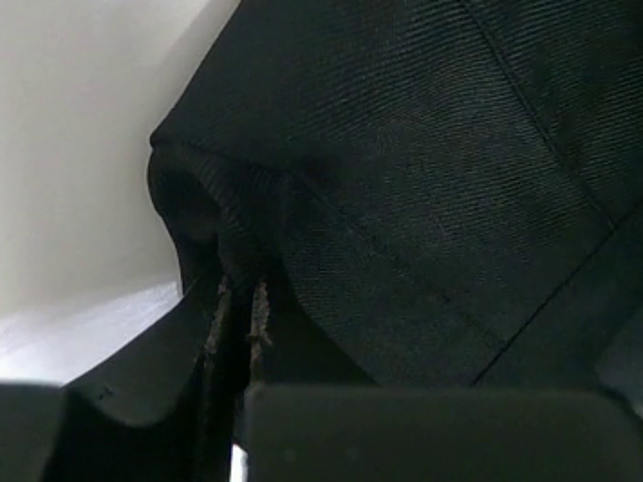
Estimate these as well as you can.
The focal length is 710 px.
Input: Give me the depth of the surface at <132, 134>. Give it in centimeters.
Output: 13.1 cm
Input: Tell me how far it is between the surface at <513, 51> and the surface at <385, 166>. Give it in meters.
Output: 0.040 m
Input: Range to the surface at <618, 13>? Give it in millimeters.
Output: 174 mm
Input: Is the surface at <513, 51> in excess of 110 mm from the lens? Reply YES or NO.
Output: YES
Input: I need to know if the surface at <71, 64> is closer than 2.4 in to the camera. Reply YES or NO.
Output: NO
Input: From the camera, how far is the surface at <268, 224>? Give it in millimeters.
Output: 146 mm
